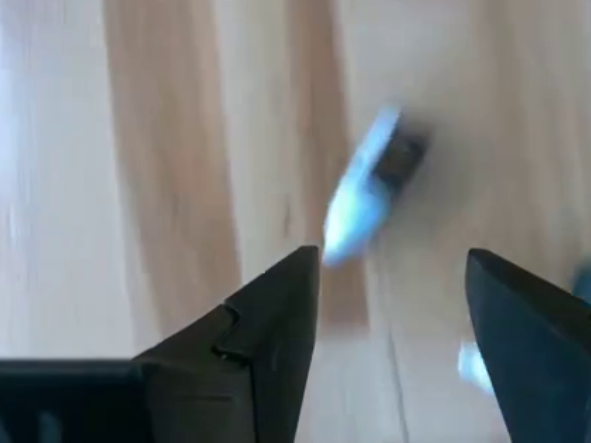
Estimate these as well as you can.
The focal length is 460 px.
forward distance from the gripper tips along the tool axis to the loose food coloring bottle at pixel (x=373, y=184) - 3.8cm
